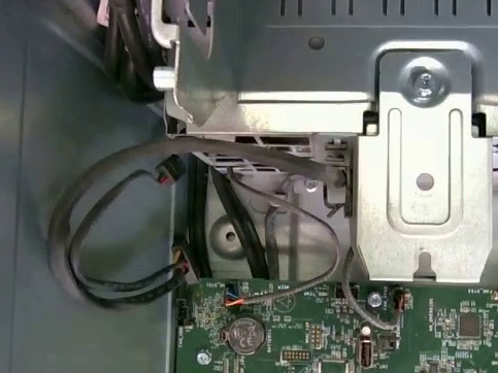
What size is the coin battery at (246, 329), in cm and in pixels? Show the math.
Actual size ≈ 2.1 cm
Edge pixels: (246, 316), (246, 354)
Size in pixels = 354 − 316 = 38 px
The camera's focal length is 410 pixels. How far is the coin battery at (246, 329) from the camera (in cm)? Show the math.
Depth = focal length × actual size ÷ size in pixels = 410 × 2.1 ÷ 38 = 22.7 cm
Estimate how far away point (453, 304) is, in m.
0.223
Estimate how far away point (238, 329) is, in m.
0.222
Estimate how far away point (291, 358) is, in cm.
22.6
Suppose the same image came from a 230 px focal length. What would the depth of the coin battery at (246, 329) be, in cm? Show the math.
Depth = focal length × actual size ÷ size in pixels = 230 × 2.1 ÷ 38 = 12.7 cm
